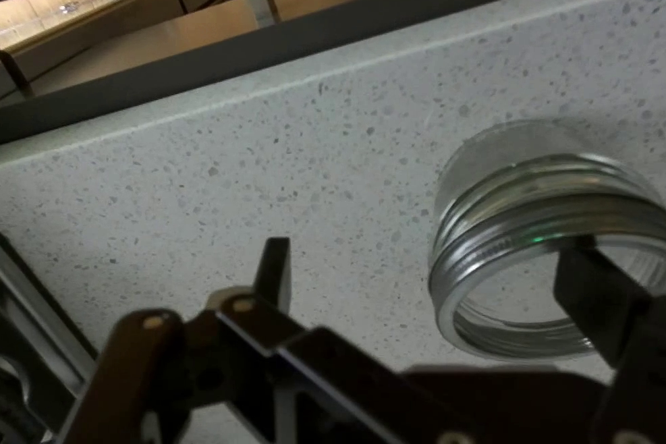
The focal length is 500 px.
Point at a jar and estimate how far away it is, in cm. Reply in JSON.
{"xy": [536, 191], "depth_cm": 16.8}
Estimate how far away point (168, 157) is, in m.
0.239
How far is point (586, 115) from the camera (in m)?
0.212
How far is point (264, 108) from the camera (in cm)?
22.2
